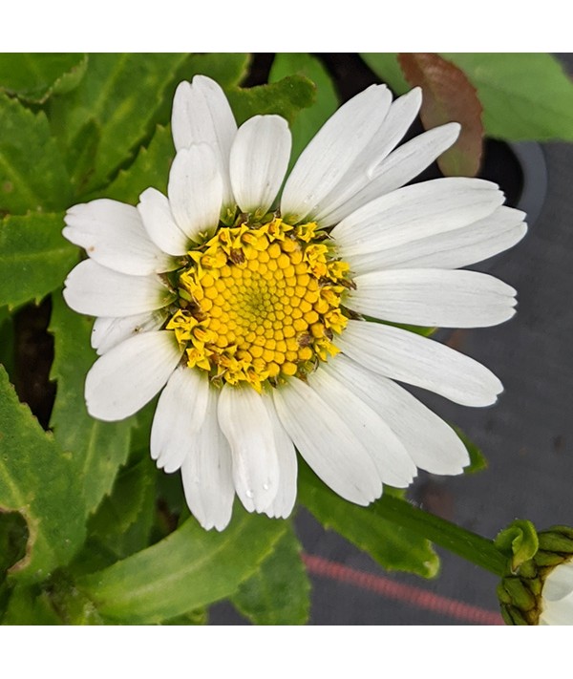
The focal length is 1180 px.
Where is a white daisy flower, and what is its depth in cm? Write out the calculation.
Location: (293, 301)
Edge pixels: (87, 404), (499, 198)
Size in the image = √((499 - 87)² + (404 - 198)²) = 461 px
True size ≈ 6.7 cm
Distance = focal length × true size / size in the image = 1180 × 6.7 / 461 = 17.1 cm
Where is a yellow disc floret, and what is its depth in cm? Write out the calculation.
Location: (260, 303)
Edge pixels: (181, 347), (338, 259)
Size in the image = √((338 - 181)² + (347 - 259)²) = 180 px
True size ≈ 2.6 cm
Distance = focal length × true size / size in the image = 1180 × 2.6 / 180 = 17.0 cm
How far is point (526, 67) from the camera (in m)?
0.208
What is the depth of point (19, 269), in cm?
16.6
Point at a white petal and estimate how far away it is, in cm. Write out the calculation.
Location: (450, 245)
Edge pixels: (352, 268), (526, 226)
Size in the image = √((526 - 352)² + (268 - 226)²) = 179 px
True size ≈ 2.6 cm
Distance = focal length × true size / size in the image = 1180 × 2.6 / 179 = 17.1 cm
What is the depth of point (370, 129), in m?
0.162
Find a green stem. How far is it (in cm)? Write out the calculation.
Location: (443, 534)
Edge pixels: (377, 500), (505, 564)
Size in the image = √((505 - 377)² + (564 - 500)²) = 143 px
True size ≈ 2.1 cm
Distance = focal length × true size / size in the image = 1180 × 2.1 / 143 = 17.3 cm
